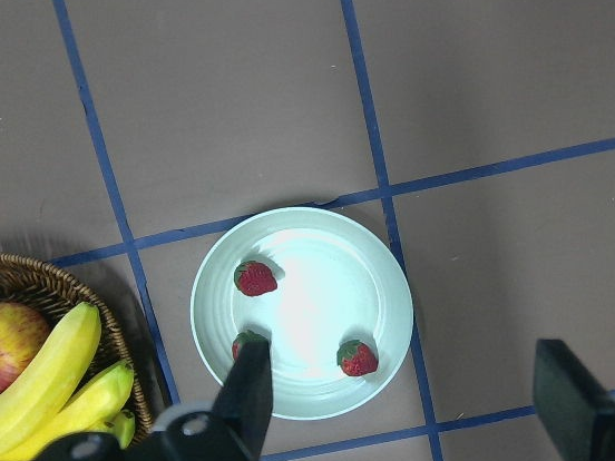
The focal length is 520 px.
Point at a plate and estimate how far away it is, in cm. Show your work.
Position in the image: (342, 286)
Endpoints: (206, 255), (398, 366)
Size in pixels = sqrt((398 - 206)^2 + (366 - 255)^2) = 222 px
True size ≈ 19.6 cm
Depth = focal length * true size / size in pixels = 520 * 19.6 / 222 = 45.9 cm
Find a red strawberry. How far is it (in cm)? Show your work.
Position in the image: (358, 361)
Endpoints: (343, 343), (366, 373)
Size in pixels = sqrt((366 - 343)^2 + (373 - 343)^2) = 38 px
True size ≈ 3.4 cm
Depth = focal length * true size / size in pixels = 520 * 3.4 / 38 = 46.5 cm
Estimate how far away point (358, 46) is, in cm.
43.7
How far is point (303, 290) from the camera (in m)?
0.47
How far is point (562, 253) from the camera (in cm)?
47.1
